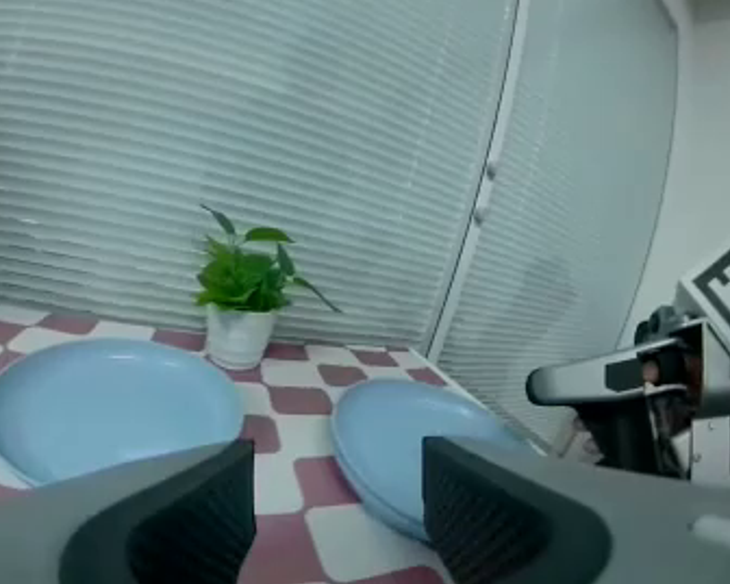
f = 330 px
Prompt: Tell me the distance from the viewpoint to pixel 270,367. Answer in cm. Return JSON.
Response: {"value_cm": 47.8}

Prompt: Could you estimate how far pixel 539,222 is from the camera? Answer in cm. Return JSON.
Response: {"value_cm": 83.0}

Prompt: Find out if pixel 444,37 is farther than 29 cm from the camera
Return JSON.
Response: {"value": true}

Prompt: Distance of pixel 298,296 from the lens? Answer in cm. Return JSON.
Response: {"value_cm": 60.9}

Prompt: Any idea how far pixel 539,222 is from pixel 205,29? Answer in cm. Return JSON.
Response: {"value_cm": 87.6}

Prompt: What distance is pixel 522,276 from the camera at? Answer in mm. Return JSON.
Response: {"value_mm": 856}

